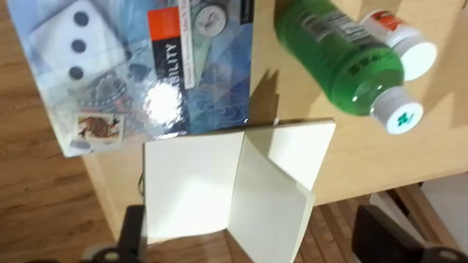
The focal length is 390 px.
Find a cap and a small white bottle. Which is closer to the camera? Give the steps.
Cap: pixel (396, 108), depth ≈ 30.1 cm
Small white bottle: pixel (391, 30), depth ≈ 42.6 cm
Comparison: 30.1 < 42.6
Closer to the camera: cap
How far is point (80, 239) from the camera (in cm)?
181.9
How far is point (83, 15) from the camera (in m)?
0.38
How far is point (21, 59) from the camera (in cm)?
118.4
